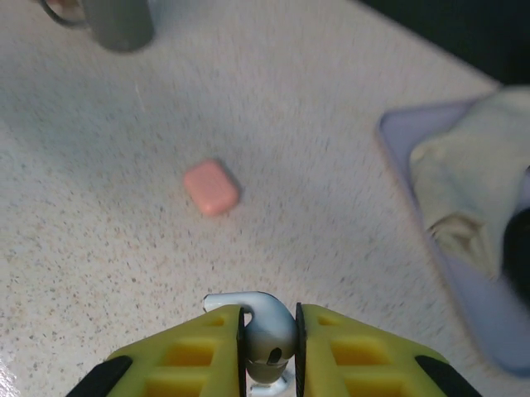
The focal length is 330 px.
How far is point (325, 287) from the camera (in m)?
0.312
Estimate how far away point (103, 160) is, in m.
0.350
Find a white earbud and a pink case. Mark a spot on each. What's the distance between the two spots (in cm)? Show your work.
White earbud: at (267, 339), depth ~ 8.0 cm
Pink case: at (211, 187), depth ~ 32.5 cm
Difference in the image plane ~ 7.3 cm
Depth difference = 32.5 - 8.0 = 24.5 cm
Straight-line distance = sqrt(difference in the image plane**2 + depth difference**2) = sqrt(7.3**2 + 24.5**2) = 25.6 cm
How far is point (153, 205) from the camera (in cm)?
33.3
